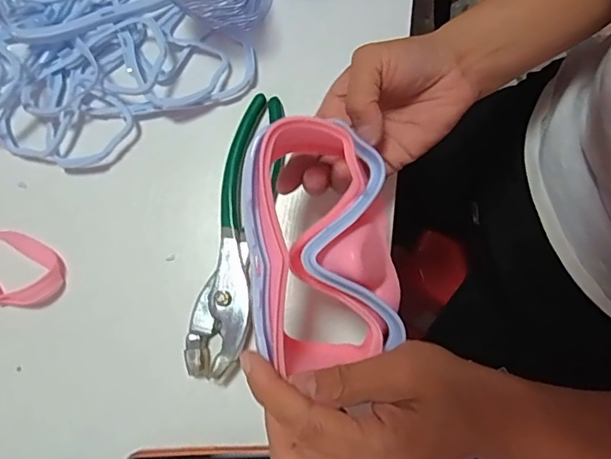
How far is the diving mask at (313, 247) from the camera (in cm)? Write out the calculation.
Opposite edges: (303, 116), (332, 366)
True size ≈ 13.7 cm
Size in pixels = √((332 − 303)² + (366 − 116)²) = 252 px
Focal length ≈ 500 px
Distance = focal length × true size ÷ size in pixels = 500 × 13.7 ÷ 252 = 27.2 cm
